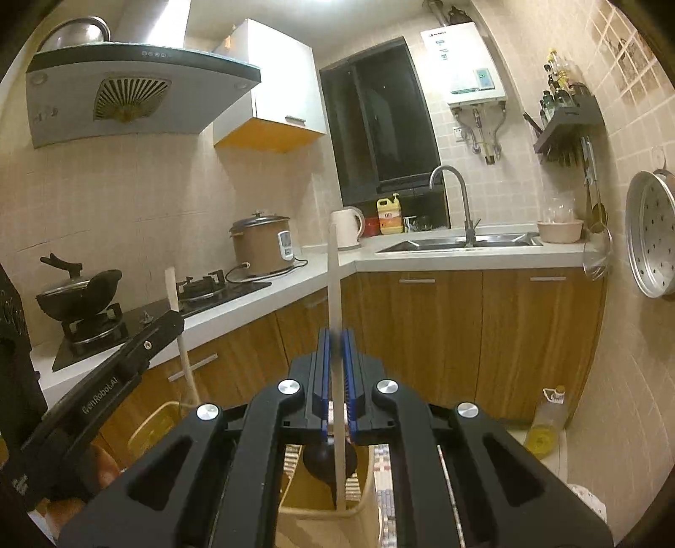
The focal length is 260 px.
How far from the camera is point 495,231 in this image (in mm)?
1194

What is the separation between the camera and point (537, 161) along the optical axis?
2.896 ft

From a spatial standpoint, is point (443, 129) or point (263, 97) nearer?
point (263, 97)

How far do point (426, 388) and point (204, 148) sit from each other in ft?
5.168

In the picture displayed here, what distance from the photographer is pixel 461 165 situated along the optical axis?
1.229m

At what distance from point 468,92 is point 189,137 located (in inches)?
56.09

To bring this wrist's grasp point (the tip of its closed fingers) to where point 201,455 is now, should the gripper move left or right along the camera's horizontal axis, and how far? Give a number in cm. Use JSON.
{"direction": "left", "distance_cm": 3.2}

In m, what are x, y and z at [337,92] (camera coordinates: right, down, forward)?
(0.007, -1.330, 1.558)

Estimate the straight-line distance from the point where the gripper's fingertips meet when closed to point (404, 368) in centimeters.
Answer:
107.8

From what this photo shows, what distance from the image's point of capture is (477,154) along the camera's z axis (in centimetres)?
115.4

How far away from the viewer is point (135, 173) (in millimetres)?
805

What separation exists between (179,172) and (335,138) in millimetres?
1129

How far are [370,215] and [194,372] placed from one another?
4.672ft

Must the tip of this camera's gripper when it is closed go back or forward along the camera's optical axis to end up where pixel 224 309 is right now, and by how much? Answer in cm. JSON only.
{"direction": "forward", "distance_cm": 50.1}

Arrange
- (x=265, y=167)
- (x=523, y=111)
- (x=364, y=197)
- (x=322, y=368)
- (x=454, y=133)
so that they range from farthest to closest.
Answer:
(x=364, y=197) → (x=265, y=167) → (x=454, y=133) → (x=523, y=111) → (x=322, y=368)

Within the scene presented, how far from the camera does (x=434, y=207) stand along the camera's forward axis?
141.9 centimetres

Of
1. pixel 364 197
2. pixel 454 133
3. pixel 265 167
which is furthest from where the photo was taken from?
pixel 364 197

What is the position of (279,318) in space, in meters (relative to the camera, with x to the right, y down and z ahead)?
(-0.171, 0.129, 0.763)

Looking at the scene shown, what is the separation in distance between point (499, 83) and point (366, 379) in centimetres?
149.7

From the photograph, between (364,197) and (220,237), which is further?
(364,197)

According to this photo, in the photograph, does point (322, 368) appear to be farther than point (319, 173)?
No

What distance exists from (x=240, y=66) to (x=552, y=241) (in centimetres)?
134.4

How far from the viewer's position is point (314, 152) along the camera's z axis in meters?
1.499

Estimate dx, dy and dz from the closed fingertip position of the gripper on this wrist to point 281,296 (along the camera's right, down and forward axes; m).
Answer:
(-0.160, 0.025, 0.616)

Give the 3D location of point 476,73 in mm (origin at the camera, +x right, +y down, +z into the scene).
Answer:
(724, -1044, 883)

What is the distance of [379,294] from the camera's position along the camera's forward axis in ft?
3.495

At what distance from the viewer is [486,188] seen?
118.5 cm
